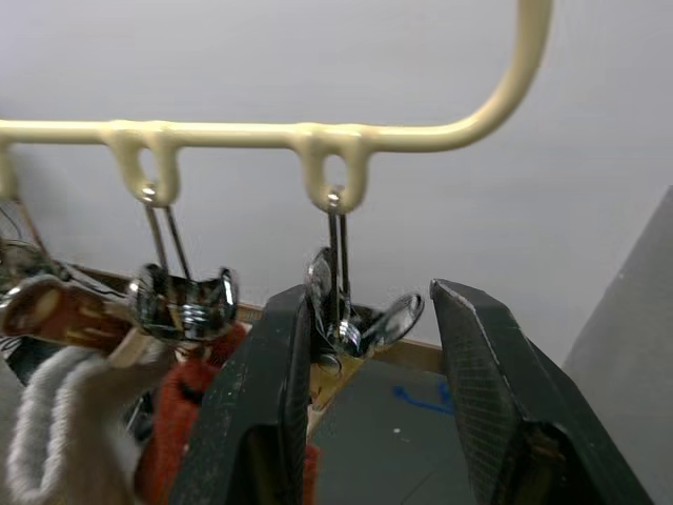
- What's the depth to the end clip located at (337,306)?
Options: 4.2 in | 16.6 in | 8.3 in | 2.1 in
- 4.2 in
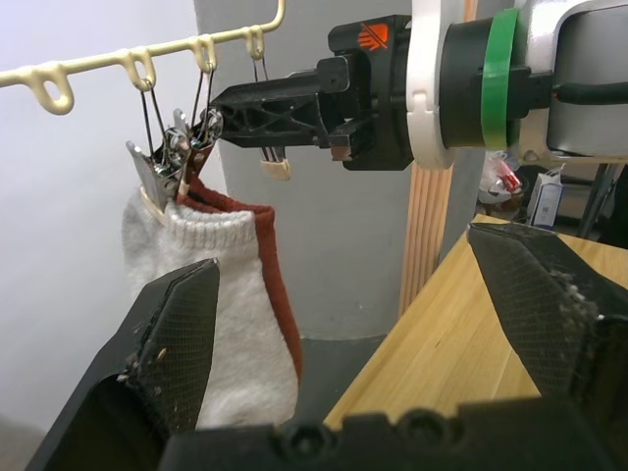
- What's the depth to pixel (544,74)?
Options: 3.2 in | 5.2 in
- 5.2 in
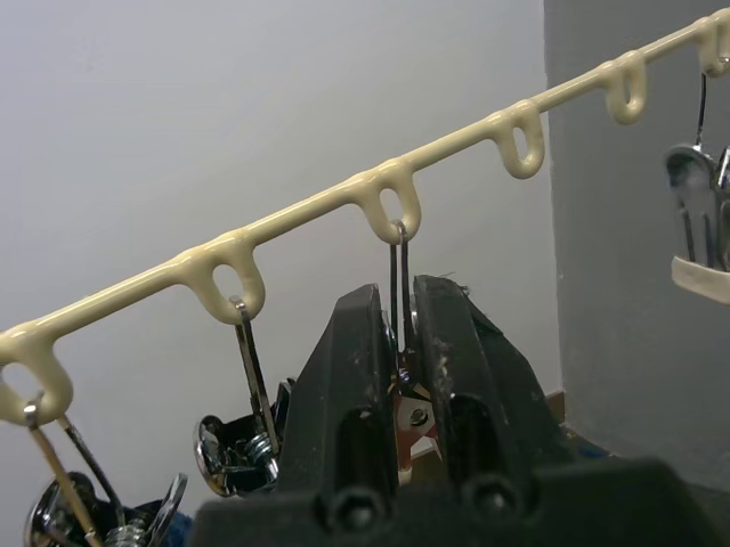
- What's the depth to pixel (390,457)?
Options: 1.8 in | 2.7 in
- 2.7 in
